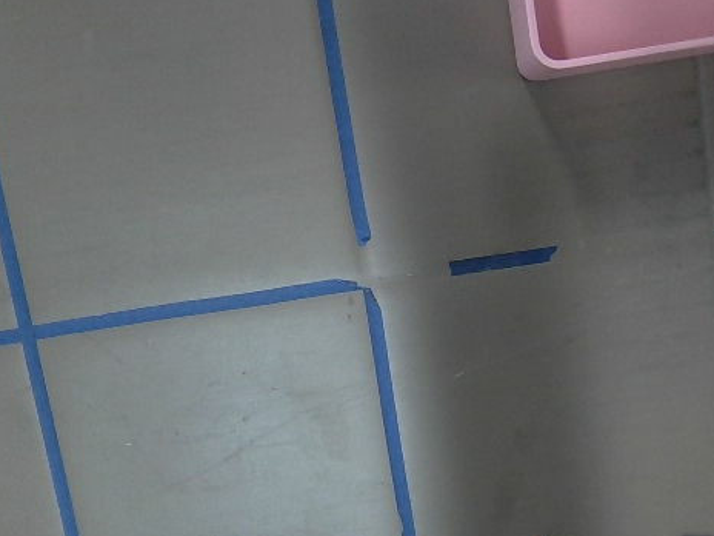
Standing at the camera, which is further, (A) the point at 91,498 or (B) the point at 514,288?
(A) the point at 91,498

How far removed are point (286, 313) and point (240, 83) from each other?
15.7 centimetres

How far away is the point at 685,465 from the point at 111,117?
18.27 inches

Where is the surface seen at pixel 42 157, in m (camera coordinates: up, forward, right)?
(0.074, 0.499, -0.211)

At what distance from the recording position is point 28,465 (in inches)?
20.60

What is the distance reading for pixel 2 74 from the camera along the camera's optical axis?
495 mm

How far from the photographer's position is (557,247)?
0.48 m

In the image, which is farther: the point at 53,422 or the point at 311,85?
the point at 53,422

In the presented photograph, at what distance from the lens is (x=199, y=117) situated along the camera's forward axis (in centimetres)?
48.8

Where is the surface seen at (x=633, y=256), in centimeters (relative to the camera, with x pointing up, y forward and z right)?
(0.8, 47.5, 18.9)

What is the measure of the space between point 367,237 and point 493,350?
117 millimetres

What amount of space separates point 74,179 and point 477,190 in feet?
0.89

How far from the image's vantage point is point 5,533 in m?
0.53

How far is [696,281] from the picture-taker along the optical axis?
47.3cm

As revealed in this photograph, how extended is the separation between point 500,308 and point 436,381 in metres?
0.07

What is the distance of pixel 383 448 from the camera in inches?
19.77

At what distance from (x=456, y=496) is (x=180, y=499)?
7.78 inches

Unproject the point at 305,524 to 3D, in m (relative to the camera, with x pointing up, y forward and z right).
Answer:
(-0.185, 0.513, -0.037)

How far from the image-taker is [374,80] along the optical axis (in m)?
0.48

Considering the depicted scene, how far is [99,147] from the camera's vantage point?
0.49m
